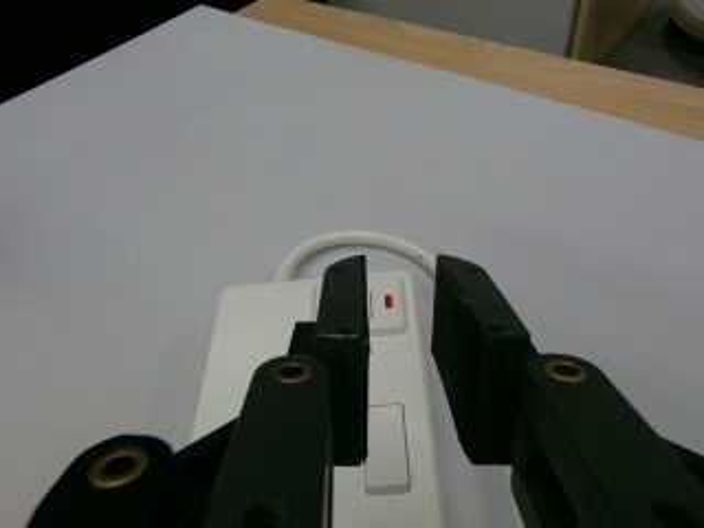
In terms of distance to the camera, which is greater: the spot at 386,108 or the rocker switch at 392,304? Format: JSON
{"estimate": "spot at 386,108"}
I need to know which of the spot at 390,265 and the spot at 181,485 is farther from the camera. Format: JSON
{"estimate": "spot at 390,265"}
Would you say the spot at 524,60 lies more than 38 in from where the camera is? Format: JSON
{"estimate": false}
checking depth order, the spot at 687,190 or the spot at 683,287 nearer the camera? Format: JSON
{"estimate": "spot at 683,287"}
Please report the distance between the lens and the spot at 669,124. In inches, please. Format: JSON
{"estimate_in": 12.5}
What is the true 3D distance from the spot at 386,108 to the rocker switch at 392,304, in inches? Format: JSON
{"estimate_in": 7.7}
